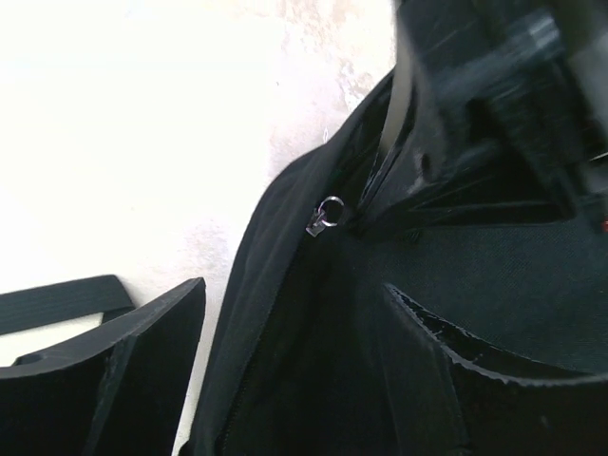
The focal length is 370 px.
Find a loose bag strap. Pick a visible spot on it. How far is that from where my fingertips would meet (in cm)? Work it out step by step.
Where the fingertips would meet: at (289, 292), depth: about 14.8 cm
Loose bag strap: at (62, 304), depth: about 22.9 cm
Ahead = object depth - fingertip depth = 22.9 - 14.8 = 8.1 cm
Right of the fingertips: about -14.7 cm
Down from the fingertips: about 2.2 cm
Straight-line distance = sqrt(ahead^2 + right^2 + down^2) = sqrt(8.1^2 + (-14.7)^2 + 2.2^2) = 16.9 cm
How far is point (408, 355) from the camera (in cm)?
10.5
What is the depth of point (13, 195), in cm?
23.9
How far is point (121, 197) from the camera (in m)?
0.246
